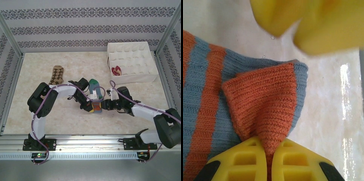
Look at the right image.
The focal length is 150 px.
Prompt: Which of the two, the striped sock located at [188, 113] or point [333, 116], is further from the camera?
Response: point [333, 116]

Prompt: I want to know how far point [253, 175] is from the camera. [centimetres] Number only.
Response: 5.7

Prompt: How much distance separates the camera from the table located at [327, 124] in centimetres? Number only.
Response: 15.2

